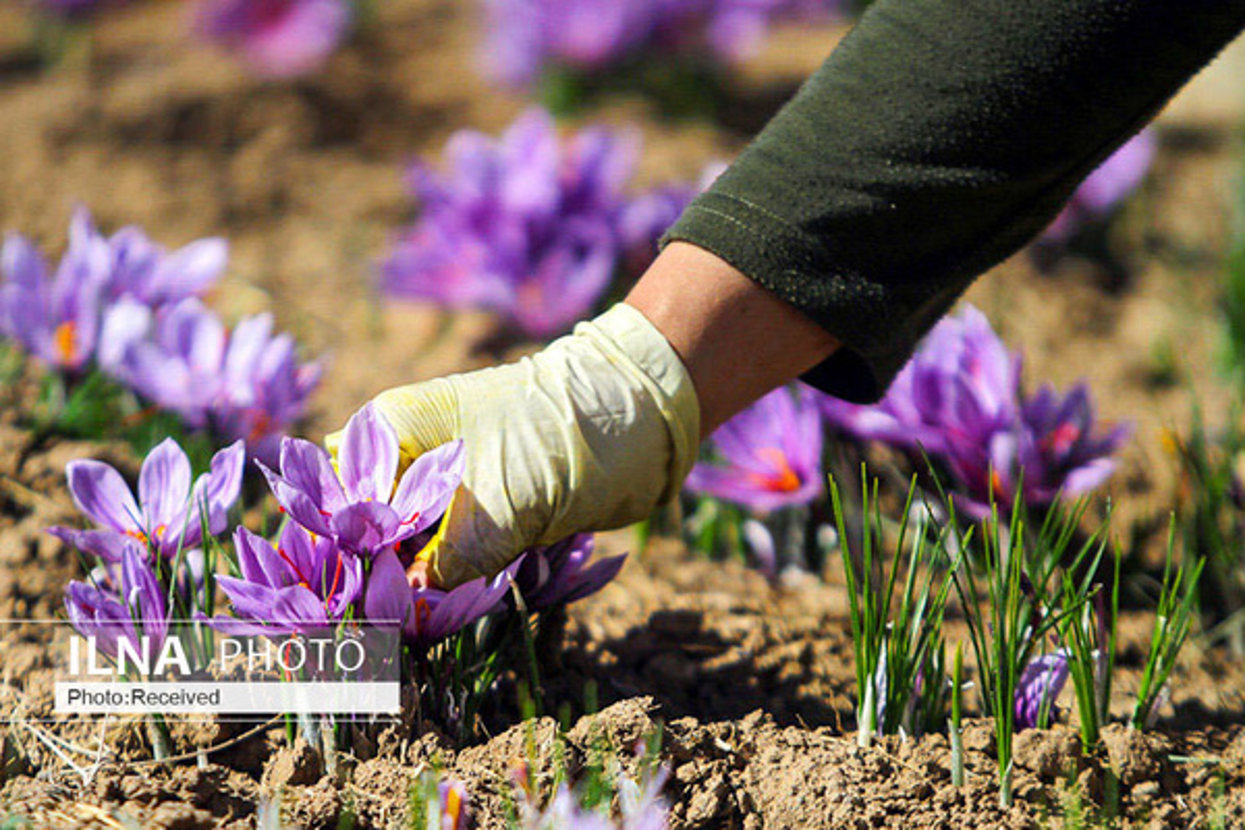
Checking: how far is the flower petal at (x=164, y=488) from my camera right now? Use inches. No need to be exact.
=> Approx. 24 inches
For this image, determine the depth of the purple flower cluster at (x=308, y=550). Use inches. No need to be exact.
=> Approx. 23 inches
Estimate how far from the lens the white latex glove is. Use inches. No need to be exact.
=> Approx. 25 inches
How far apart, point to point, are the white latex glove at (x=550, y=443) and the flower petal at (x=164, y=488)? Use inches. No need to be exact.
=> Approx. 5 inches
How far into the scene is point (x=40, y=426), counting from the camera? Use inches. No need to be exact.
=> Approx. 31 inches
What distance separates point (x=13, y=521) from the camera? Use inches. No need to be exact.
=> Approx. 29 inches
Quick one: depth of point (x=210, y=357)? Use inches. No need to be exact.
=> Approx. 30 inches
